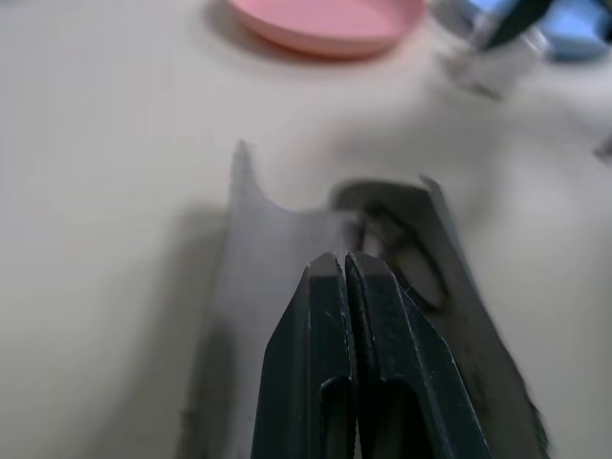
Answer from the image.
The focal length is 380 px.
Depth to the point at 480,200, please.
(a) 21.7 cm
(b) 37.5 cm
(a) 21.7 cm
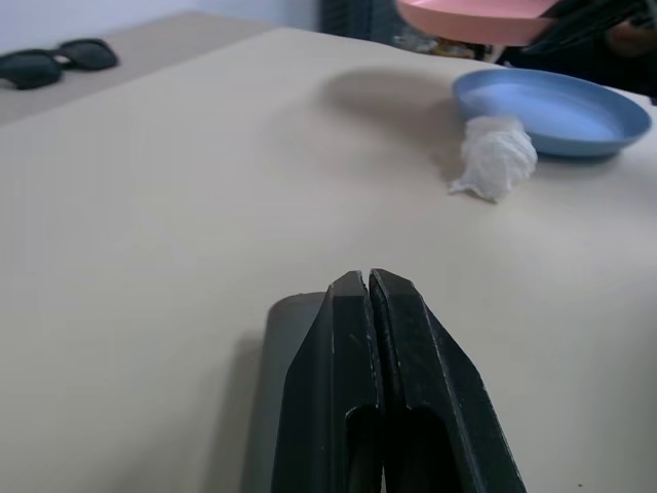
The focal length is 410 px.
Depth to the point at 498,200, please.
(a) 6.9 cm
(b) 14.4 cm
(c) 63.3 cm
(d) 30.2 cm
(d) 30.2 cm
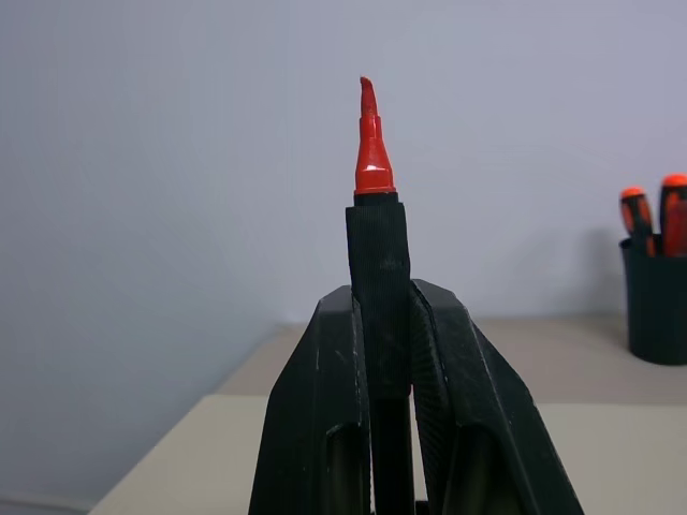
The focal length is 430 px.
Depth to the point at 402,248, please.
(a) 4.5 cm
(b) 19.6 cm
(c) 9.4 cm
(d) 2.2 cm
(c) 9.4 cm
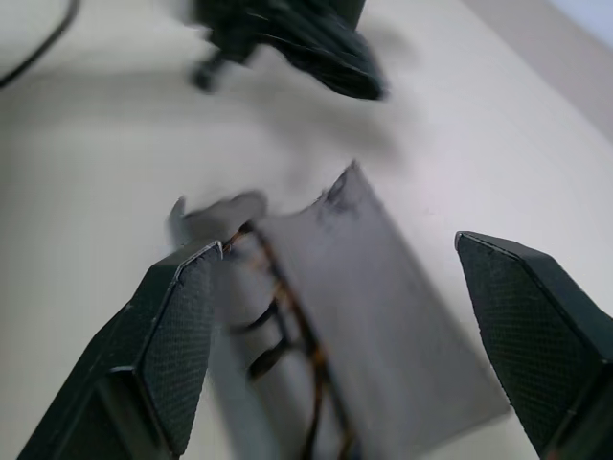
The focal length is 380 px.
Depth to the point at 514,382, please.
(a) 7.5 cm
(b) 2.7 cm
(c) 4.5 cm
(a) 7.5 cm
